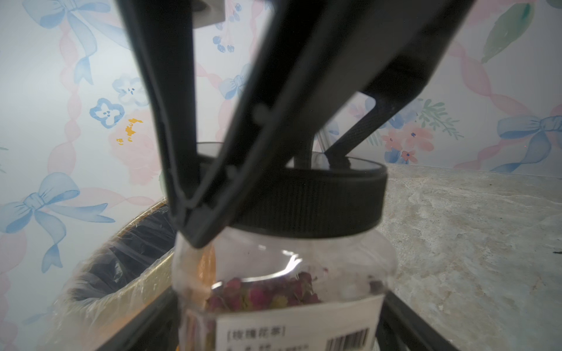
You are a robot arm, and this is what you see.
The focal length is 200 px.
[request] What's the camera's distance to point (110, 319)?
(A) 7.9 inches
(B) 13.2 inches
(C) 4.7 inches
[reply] (A)
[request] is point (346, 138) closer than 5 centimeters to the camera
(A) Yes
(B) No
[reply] (B)
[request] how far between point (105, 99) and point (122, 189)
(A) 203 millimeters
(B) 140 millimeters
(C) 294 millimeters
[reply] (A)
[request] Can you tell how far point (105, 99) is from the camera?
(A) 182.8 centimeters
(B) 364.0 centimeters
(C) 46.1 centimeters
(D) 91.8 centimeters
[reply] (C)
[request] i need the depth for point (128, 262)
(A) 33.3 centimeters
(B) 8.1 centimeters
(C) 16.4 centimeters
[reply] (A)
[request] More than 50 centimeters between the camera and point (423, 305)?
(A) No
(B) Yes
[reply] (A)
